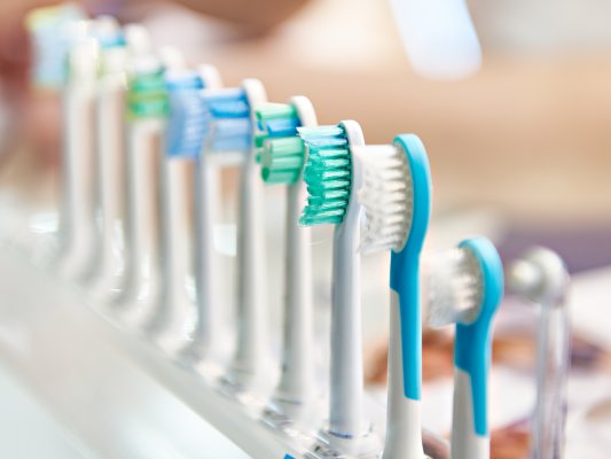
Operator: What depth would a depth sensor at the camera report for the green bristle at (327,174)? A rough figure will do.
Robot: Somewhere near 12in.
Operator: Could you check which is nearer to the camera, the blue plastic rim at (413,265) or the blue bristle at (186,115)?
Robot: The blue plastic rim is nearer the lens.
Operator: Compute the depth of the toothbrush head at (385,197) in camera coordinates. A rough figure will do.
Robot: 12in from the camera.
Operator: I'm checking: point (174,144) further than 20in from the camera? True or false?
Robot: false
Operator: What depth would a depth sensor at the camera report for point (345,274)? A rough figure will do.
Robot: Somewhere near 13in.
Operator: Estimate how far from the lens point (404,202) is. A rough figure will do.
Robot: Roughly 12in from the viewpoint.
